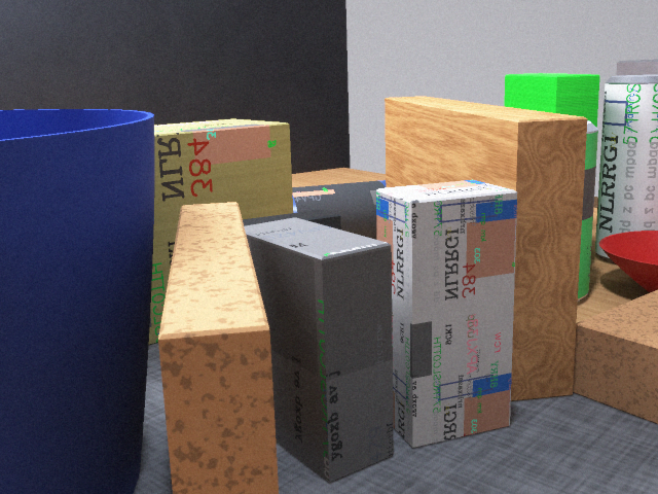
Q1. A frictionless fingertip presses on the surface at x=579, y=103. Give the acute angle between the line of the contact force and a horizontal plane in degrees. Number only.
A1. 0

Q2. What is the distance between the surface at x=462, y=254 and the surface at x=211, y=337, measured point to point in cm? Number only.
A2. 15.2

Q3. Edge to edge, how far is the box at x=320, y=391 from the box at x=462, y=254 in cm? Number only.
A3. 0.9

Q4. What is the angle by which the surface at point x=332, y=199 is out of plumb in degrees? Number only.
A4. 49

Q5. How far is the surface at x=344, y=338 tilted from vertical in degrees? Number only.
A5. 0

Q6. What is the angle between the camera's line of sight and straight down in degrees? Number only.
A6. 76

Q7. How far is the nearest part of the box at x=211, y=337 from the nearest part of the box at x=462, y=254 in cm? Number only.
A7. 5.6

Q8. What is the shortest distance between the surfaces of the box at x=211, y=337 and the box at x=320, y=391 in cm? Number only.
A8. 0.4

